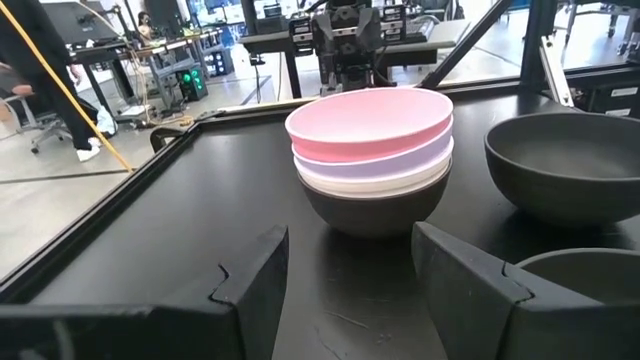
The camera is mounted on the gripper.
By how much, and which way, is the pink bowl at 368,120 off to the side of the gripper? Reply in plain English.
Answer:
The arm's lateral step to align the jaws with the pink bowl at 368,120 is 4 centimetres to the right.
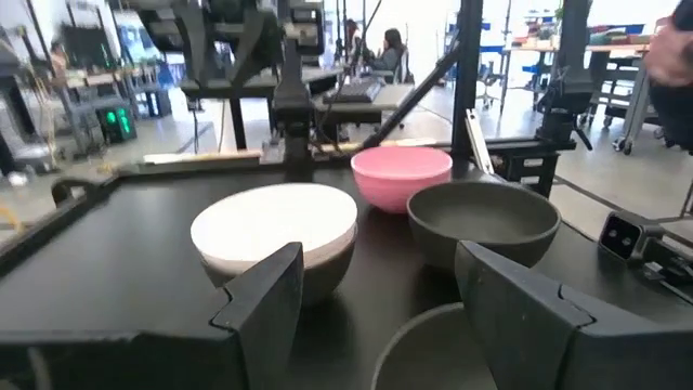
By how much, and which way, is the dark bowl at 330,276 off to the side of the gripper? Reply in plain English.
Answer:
The arm's lateral step to align the jaws with the dark bowl at 330,276 is 3 centimetres to the left.
